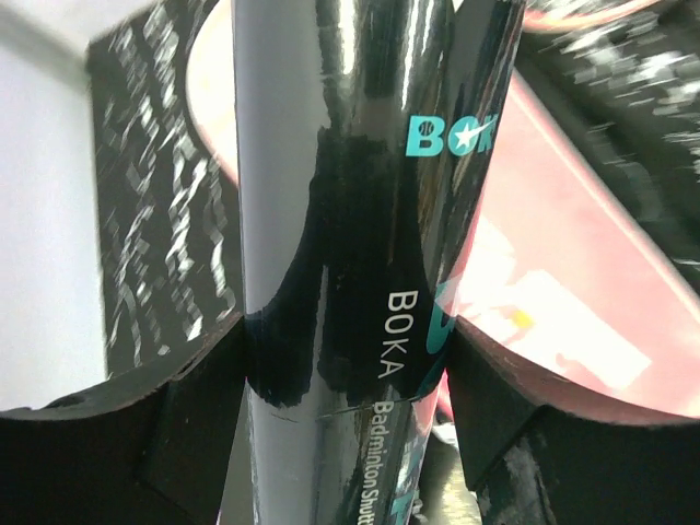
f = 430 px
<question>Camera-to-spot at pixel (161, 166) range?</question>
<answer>The range from the camera to the spot at pixel (161, 166) is 446 millimeters.</answer>
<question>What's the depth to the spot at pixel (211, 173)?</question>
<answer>From the viewpoint of this photo, the spot at pixel (211, 173) is 419 millimeters away.</answer>
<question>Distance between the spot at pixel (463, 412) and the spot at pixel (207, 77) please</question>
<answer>A string stretched from the spot at pixel (463, 412) to the spot at pixel (207, 77) would measure 412 millimeters.</answer>
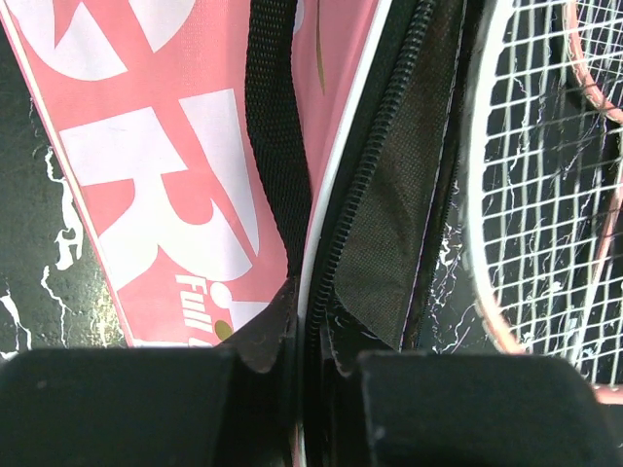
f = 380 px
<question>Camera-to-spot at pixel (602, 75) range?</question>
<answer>The range from the camera to the spot at pixel (602, 75) is 270 millimeters.</answer>
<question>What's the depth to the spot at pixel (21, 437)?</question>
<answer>From the viewpoint of this photo, the spot at pixel (21, 437) is 29 millimeters away.</answer>
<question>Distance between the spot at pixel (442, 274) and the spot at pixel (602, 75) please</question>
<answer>A string stretched from the spot at pixel (442, 274) to the spot at pixel (602, 75) would measure 183 millimeters.</answer>
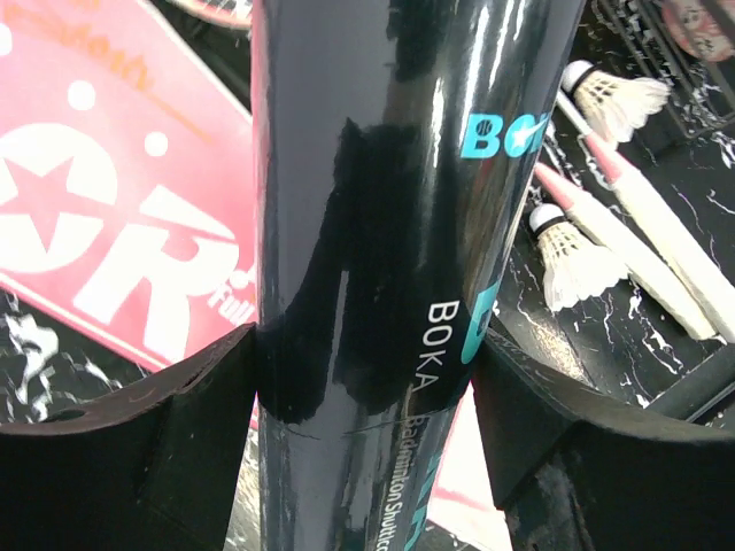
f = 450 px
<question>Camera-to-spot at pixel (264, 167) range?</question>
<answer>The range from the camera to the spot at pixel (264, 167) is 94 millimeters.</answer>
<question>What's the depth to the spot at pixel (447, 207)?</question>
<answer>From the viewpoint of this photo, the spot at pixel (447, 207) is 87 millimeters away.</answer>
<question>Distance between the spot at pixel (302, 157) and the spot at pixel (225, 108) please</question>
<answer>A string stretched from the spot at pixel (302, 157) to the spot at pixel (225, 108) would measure 292 millimeters.</answer>
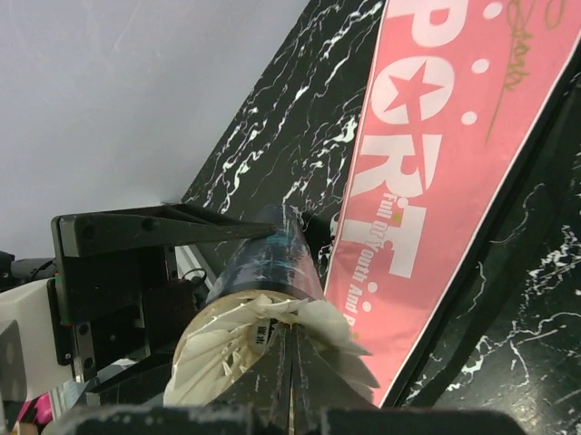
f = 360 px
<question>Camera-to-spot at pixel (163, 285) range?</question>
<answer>The range from the camera to the spot at pixel (163, 285) is 232 millimeters.</answer>
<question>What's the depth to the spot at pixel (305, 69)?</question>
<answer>From the viewpoint of this photo, the spot at pixel (305, 69) is 515 millimeters away.</answer>
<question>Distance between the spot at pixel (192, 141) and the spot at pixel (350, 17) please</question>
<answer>A string stretched from the spot at pixel (192, 141) to the spot at pixel (350, 17) would measure 376 millimeters.</answer>
